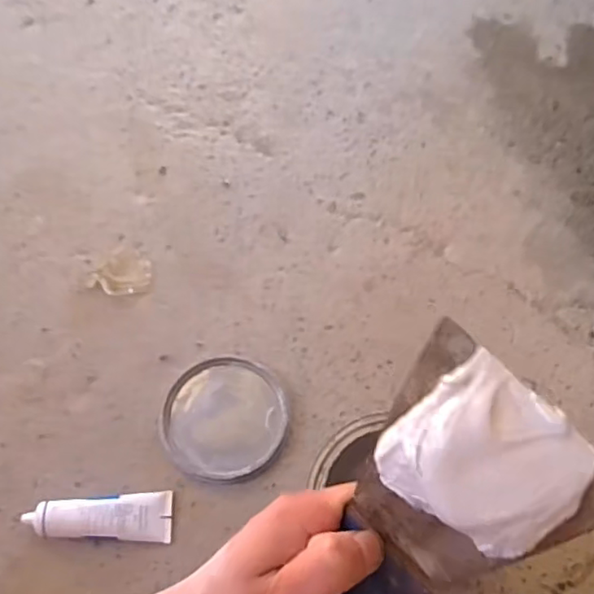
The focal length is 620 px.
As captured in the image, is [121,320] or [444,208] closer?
[121,320]

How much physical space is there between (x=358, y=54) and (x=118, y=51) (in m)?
0.338

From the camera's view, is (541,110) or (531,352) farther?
(541,110)

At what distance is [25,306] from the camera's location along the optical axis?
30.21 inches

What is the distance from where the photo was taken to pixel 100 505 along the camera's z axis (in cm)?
65.0

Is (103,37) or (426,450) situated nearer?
(426,450)

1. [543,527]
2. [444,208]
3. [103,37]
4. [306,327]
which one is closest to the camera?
[543,527]

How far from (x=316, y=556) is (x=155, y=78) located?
81.0 centimetres

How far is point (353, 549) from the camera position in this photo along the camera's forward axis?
245 mm

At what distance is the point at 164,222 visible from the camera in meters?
0.809

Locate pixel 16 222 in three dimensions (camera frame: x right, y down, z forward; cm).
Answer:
(-35.3, -9.0, 82.4)

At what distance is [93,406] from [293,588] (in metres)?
0.531

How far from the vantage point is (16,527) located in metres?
0.665

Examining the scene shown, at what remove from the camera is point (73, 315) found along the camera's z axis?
0.762m

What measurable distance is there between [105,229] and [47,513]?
1.133 ft

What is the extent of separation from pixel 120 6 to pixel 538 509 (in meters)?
0.964

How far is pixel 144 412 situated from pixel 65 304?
167mm

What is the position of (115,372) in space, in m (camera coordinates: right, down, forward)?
(-0.211, 0.090, 0.734)

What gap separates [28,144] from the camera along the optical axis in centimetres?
86.2

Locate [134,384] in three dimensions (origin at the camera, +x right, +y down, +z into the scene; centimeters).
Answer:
(-18.8, 10.3, 72.7)

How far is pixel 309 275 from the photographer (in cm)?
76.7

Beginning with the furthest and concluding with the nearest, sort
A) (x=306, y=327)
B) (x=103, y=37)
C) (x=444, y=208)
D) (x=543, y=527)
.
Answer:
1. (x=103, y=37)
2. (x=444, y=208)
3. (x=306, y=327)
4. (x=543, y=527)

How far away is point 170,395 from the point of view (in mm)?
715
